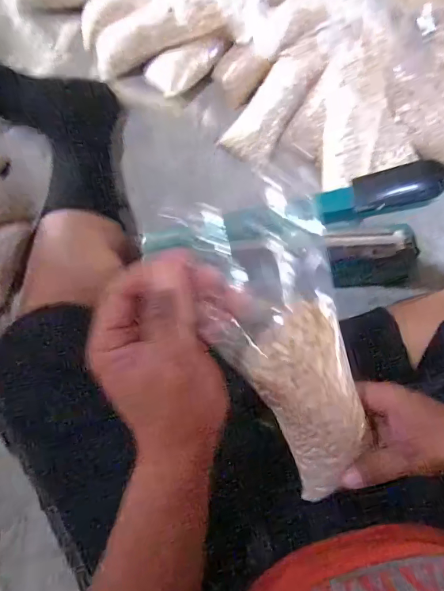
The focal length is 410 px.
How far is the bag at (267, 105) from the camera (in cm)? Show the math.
Opposite edges: (316, 39), (234, 154)
True span ≈ 22.2 cm
Span in pixels = √((316 − 234)² + (154 − 39)²) = 141 px
Distance from the camera = focal length × true span ÷ span in pixels = 410 × 22.2 ÷ 141 = 64.6 cm
